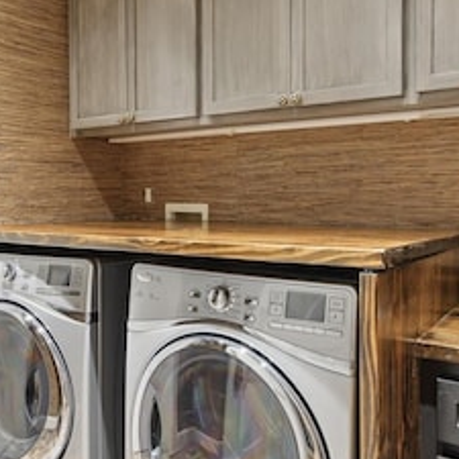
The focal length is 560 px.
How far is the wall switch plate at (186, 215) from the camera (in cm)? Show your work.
Edge pixels: (164, 212), (209, 215)
Real size ≈ 21.7 cm
Size in pixels = √((209 − 164)² + (215 − 212)²) = 45 px
Distance from the camera = focal length × real size / size in pixels = 560 × 21.7 / 45 = 270.0 cm
